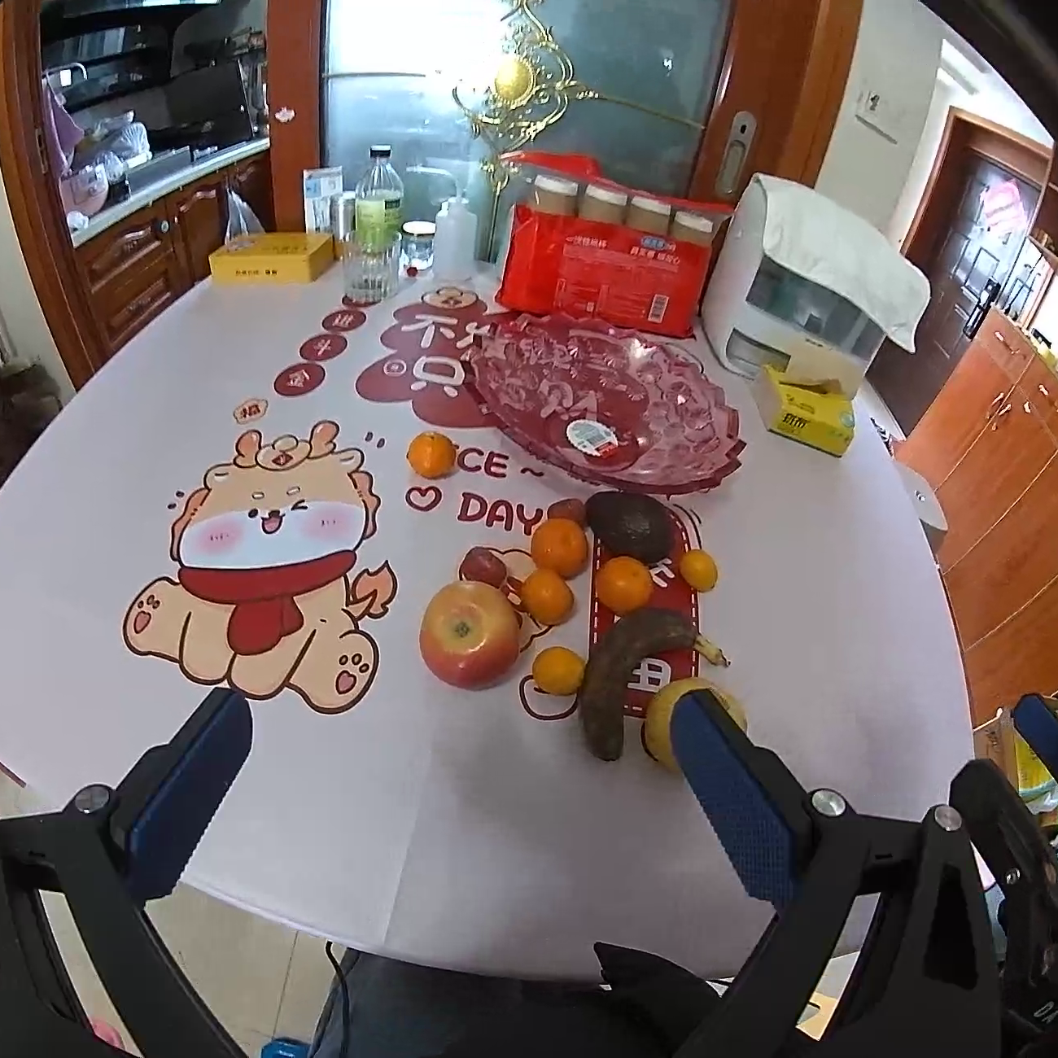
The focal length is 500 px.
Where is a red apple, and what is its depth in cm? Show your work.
Position in the image: (471, 636)
Edge pixels: (465, 688), (475, 581)
Span in pixels = sqrt((475 - 465)^2 + (688 - 581)^2) = 107 px
Actual span: about 6.7 cm
Distance = focal length * actual span / span in pixels = 500 * 6.7 / 107 = 31.3 cm
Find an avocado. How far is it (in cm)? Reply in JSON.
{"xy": [630, 526], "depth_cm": 37.1}
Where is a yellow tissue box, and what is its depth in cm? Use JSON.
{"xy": [809, 408], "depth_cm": 50.3}
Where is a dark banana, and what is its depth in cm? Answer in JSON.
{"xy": [622, 660], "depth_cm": 32.1}
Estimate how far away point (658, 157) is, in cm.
54.0
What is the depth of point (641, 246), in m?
0.527
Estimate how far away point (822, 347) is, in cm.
49.0
